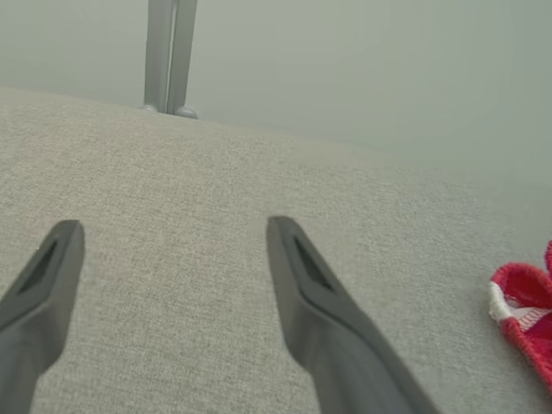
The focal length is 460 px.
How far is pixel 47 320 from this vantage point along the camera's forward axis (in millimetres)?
74

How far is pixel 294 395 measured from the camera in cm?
21.4

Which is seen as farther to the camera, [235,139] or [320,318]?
[235,139]

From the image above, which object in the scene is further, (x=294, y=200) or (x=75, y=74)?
(x=75, y=74)

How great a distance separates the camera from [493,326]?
28.8 centimetres

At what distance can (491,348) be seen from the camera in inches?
10.73

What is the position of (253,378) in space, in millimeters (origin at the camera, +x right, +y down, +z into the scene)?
(-10, 78, 215)

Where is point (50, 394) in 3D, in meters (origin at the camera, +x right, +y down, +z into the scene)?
(-0.093, 0.081, 0.179)

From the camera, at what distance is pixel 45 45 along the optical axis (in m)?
0.702

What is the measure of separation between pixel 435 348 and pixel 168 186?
185mm

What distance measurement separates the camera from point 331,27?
705 mm

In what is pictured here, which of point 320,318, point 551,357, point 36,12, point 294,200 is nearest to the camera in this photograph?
point 320,318

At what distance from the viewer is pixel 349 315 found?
8.3cm

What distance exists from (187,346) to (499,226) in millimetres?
270

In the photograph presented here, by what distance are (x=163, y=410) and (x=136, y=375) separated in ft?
0.064

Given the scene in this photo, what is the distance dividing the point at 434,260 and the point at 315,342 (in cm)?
25.8

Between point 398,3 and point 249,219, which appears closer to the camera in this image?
point 249,219

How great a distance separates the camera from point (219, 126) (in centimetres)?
45.3

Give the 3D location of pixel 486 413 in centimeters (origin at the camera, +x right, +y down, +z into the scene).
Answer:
(9.3, 9.4, 23.6)

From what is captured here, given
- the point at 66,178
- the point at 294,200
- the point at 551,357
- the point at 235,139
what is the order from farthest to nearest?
1. the point at 235,139
2. the point at 294,200
3. the point at 66,178
4. the point at 551,357

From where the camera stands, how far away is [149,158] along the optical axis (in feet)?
1.145

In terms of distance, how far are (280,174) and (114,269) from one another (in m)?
0.175

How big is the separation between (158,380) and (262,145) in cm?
26.2
